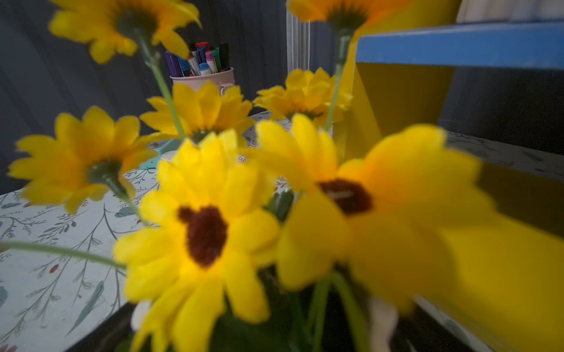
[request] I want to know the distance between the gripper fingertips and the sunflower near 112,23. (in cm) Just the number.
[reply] 12.7
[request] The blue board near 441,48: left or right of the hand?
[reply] right
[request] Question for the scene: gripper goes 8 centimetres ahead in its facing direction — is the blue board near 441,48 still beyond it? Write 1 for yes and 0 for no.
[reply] 0
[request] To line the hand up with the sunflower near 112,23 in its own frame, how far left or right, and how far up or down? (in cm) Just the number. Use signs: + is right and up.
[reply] [-6.6, 10.3]
